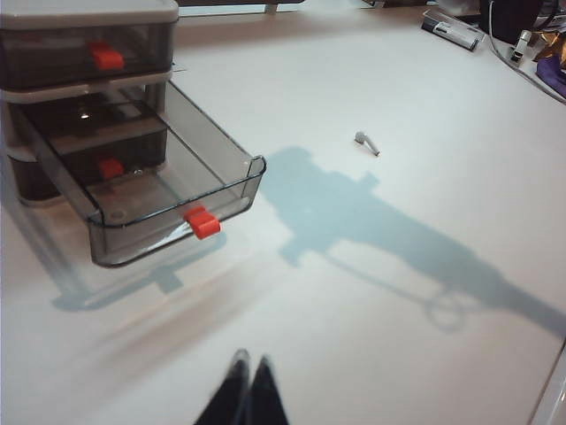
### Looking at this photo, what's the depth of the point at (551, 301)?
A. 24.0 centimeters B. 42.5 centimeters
B

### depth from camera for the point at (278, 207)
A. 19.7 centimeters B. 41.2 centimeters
B

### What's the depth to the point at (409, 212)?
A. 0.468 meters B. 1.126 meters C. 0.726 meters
A

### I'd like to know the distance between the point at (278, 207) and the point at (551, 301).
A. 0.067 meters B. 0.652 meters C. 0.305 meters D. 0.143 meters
C

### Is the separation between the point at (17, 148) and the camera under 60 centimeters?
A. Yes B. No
A

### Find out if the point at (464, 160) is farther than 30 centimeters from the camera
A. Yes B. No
A

